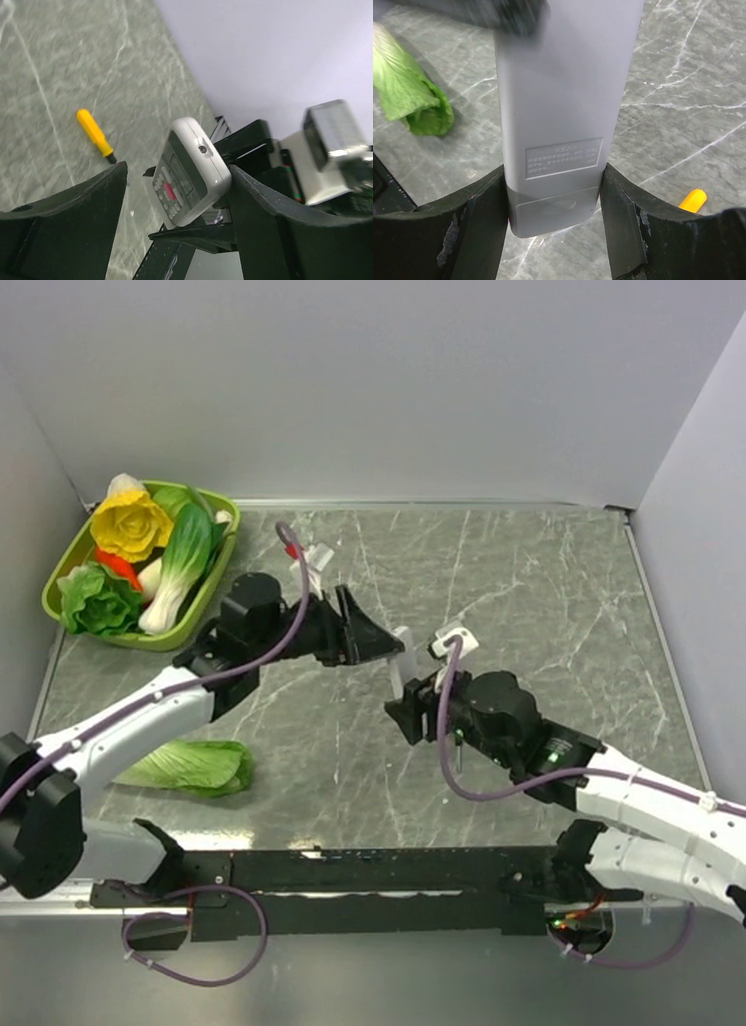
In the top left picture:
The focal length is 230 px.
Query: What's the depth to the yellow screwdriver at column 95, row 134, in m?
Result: 0.358 m
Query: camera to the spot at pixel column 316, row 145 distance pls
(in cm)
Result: 16.6 cm
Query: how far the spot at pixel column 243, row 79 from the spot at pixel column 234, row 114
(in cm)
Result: 12.4 cm
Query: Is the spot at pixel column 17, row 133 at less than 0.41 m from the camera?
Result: Yes
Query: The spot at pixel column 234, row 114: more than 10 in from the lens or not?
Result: Yes
